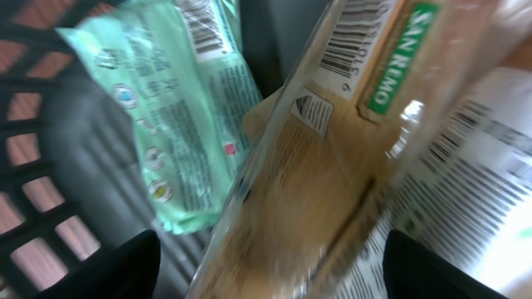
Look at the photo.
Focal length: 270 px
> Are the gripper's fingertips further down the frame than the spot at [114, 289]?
no
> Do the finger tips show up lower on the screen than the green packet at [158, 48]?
yes
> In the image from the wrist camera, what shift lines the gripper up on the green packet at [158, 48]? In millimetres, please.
left 49 / up 60
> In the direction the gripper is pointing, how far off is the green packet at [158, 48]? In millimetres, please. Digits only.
59
